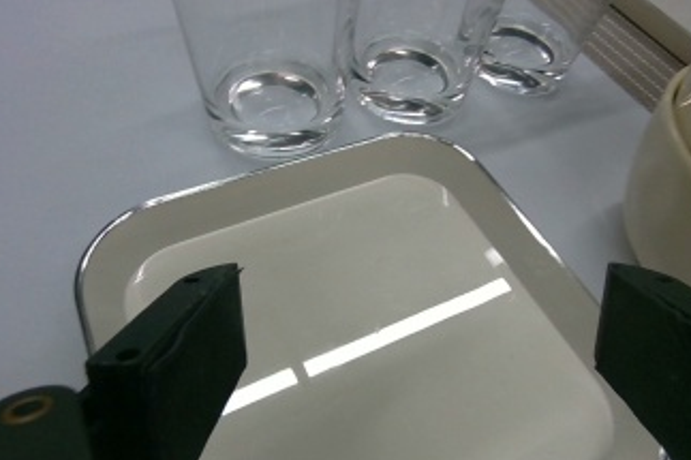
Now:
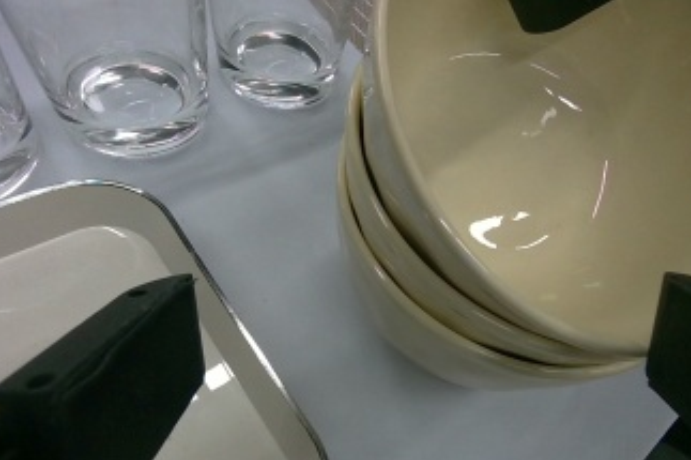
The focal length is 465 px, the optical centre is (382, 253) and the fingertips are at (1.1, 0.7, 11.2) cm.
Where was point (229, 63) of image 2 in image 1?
[484, 48]
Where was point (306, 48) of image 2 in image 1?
[541, 43]
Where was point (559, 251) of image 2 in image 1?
out of view
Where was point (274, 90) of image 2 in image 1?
[506, 76]
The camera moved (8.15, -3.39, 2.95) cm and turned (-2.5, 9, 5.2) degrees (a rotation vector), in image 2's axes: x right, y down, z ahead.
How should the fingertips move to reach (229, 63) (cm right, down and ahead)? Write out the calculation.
Same point in image 1: (484, 48)
Lens distortion: small
With the camera's turn undone = (484, 48) rotated by (2.5, -9, -5.2) degrees = (391, 22)
Parallax in x = 391 - 229 = 162 px
Pixels from centre = 391 - 382 = 9 px
Depth = (focal length * move right - pixels from centre * move ahead) / parallax = (465 * 8.15 - 9 * 2.95) / 162 = (3789.75 - 26.55) / 162 = 3763.2 / 162 = 23.2 cm
Right of the camera = (x - centre x) * depth / focal length = (229 - 382) * 23.2 / 465 = -7.6 cm
Down from the camera = (y - centre y) * depth / focal length = (63 - 253) * 23.2 / 465 = -9.5 cm
From the fingertips = (right, down, depth) - fingertips = (-7.6, -9.5, 23.2) - (1.1, 0.7, 11.2) = (-8.7, -10.2, 12.0) cm
Between the fingers? no
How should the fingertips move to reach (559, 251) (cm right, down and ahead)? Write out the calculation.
Same point in image 1: out of view, so can't triangulate
Depth: about 15.8 cm
Right of the camera = (x - centre x) * depth / focal length = (559 - 382) * 15.8 / 465 = 6.0 cm
Down from the camera = (y - centre y) * depth / focal length = (251 - 253) * 15.8 / 465 = -0.1 cm
From the fingertips = (right, down, depth) - fingertips = (6.0, -0.1, 15.8) - (1.1, 0.7, 11.2) = (4.9, -0.8, 4.6) cm
Between the fingers? no
